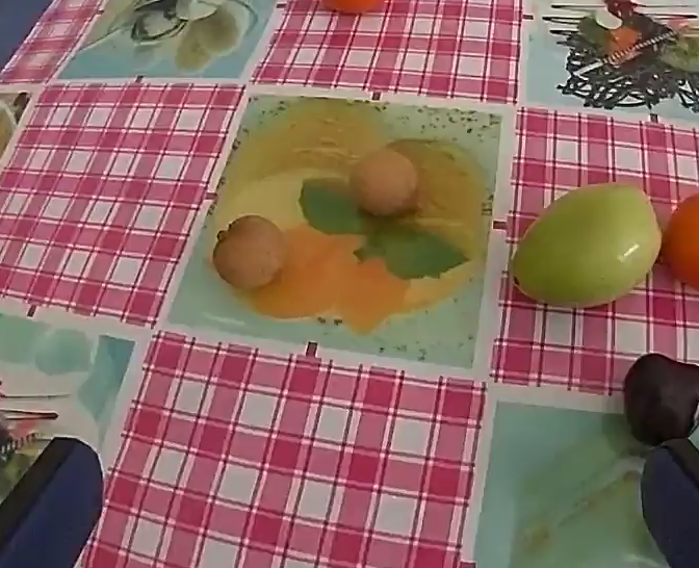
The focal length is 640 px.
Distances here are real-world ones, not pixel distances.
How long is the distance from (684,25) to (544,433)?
8.75 inches

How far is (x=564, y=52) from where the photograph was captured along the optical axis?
273 millimetres

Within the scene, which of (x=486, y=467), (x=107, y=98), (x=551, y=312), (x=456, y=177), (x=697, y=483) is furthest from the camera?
(x=107, y=98)

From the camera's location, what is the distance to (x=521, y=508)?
0.186 m

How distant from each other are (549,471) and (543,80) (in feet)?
0.559

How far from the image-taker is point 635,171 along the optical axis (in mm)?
237

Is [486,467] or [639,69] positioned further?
[639,69]

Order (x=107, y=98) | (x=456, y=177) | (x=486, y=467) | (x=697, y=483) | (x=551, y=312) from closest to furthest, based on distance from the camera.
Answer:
1. (x=697, y=483)
2. (x=486, y=467)
3. (x=551, y=312)
4. (x=456, y=177)
5. (x=107, y=98)

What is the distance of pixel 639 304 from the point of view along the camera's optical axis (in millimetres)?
212

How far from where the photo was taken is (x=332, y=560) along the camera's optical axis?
186mm

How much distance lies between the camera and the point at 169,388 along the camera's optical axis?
0.726 ft

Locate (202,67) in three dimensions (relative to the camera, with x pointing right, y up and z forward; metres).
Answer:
(-0.073, 0.106, 0.297)

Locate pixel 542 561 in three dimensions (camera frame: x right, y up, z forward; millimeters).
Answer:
(58, -85, 177)

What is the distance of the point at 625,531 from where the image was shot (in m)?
0.176

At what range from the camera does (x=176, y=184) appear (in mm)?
266

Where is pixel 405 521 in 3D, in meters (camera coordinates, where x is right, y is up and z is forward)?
(0.017, -0.074, 0.189)

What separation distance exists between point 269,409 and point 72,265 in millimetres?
111

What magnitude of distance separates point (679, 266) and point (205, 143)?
0.201m

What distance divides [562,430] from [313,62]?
0.197 metres

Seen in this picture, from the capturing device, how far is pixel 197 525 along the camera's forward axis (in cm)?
19.5

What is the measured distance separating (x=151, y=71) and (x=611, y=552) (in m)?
0.294

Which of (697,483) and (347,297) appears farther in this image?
(347,297)

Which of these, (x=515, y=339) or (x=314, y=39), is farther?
(x=314, y=39)
